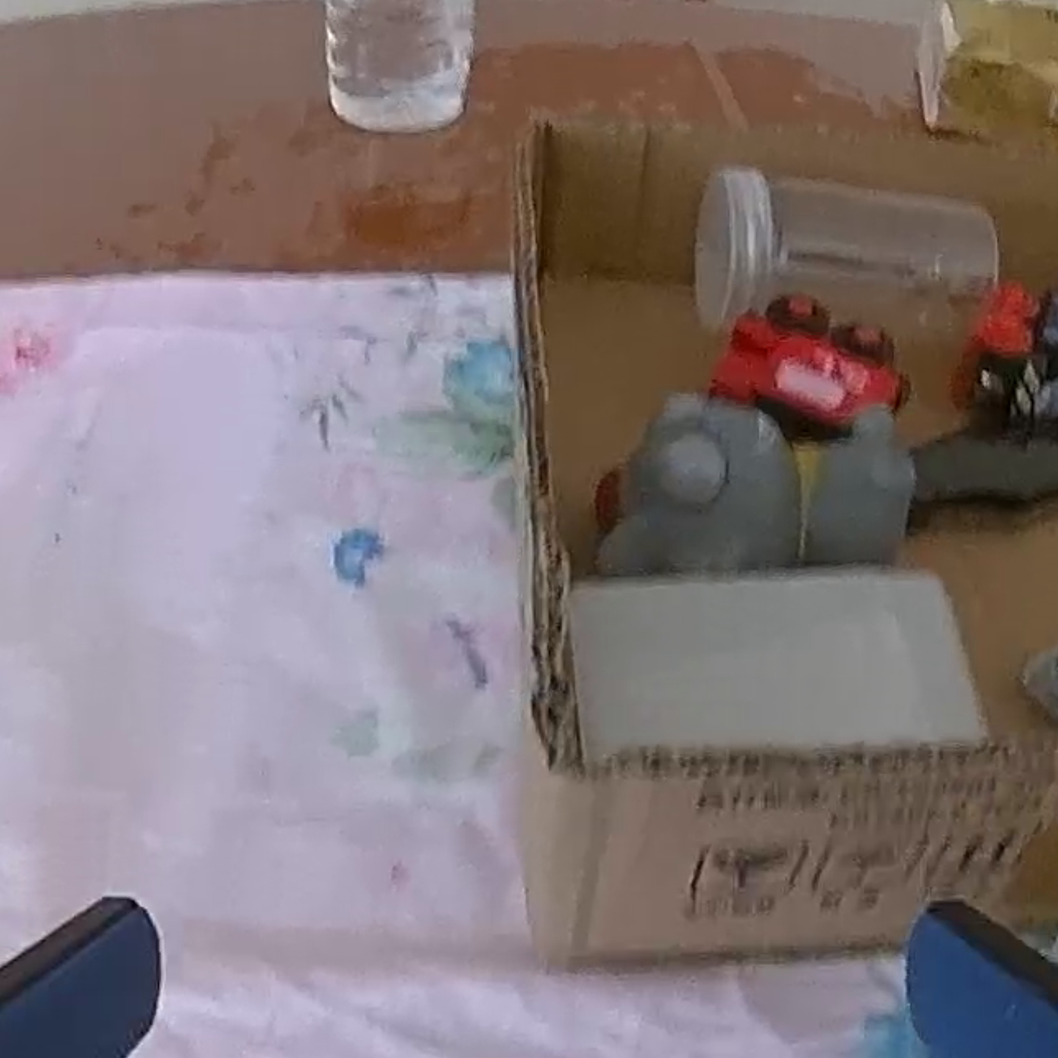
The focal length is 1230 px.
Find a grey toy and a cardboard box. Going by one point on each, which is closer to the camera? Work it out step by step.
Grey toy: pixel (717, 495), depth ≈ 26.6 cm
Cardboard box: pixel (644, 851), depth ≈ 21.4 cm
Comparison: 21.4 < 26.6
Answer: cardboard box
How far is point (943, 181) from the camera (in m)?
0.38
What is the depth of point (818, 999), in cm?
25.2
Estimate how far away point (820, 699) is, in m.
0.24
